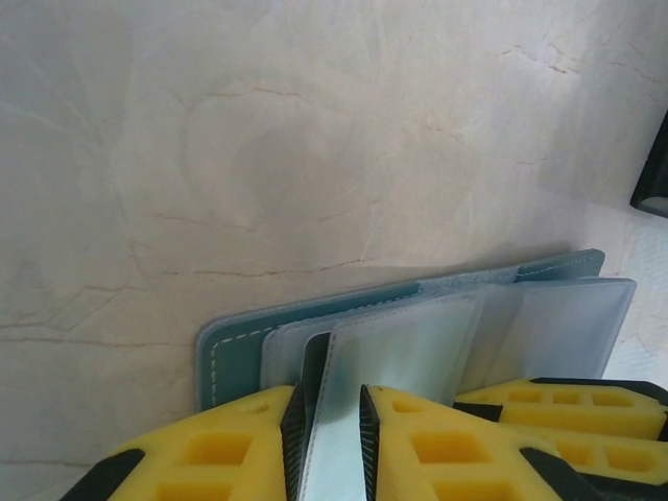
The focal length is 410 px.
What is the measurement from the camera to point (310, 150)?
0.080 m

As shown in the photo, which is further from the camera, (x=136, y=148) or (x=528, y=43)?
(x=528, y=43)

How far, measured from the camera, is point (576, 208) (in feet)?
0.497

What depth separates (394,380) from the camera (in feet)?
0.358

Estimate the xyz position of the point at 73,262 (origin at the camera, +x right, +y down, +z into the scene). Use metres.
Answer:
(-0.039, 0.002, 0.062)

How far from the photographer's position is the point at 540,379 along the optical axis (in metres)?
0.142

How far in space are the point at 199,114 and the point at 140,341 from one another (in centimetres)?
4.1

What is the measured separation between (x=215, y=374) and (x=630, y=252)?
208 millimetres

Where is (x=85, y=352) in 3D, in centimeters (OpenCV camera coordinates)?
(-4.0, 1.7, 6.8)

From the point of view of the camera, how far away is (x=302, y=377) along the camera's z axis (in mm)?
90

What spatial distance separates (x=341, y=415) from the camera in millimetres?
100

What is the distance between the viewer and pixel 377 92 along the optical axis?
0.084 metres

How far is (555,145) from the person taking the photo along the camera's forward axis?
0.425 ft

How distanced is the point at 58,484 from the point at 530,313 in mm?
133

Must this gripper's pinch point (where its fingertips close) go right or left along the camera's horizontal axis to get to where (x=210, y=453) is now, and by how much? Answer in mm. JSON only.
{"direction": "left", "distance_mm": 21}

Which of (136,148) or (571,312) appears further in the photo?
(571,312)

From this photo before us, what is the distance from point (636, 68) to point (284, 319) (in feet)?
0.499

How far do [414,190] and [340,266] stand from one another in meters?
0.026

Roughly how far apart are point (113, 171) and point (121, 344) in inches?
1.18

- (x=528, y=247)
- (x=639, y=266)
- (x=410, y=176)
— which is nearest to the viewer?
(x=410, y=176)

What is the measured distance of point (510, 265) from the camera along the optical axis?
13.7 cm

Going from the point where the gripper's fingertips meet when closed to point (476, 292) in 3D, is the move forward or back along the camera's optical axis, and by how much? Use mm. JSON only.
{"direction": "forward", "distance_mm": 31}

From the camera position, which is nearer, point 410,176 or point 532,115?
point 410,176

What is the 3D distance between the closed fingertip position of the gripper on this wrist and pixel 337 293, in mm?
26

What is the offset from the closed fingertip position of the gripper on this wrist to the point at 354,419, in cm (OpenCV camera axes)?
(0.6, 0.7, 1.1)

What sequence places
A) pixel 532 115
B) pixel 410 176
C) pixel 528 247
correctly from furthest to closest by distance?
pixel 528 247, pixel 532 115, pixel 410 176

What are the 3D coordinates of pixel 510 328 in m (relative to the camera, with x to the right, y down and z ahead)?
(0.060, 0.025, 0.135)
